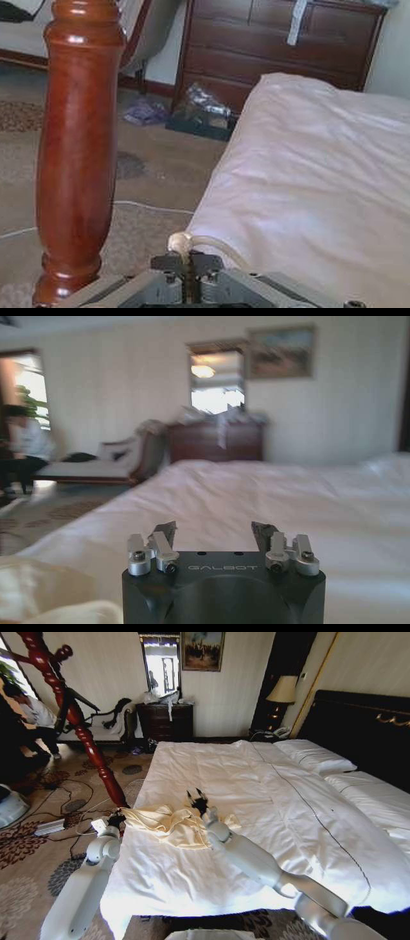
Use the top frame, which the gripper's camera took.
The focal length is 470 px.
Camera distance of the spot at x=195, y=24? A rough figure will do. Answer: 10 feet
Camera distance of the spot at x=278, y=81? A rough figure will do. Answer: 5 feet
Camera distance of the spot at x=255, y=18? A rough figure will do. Answer: 10 feet
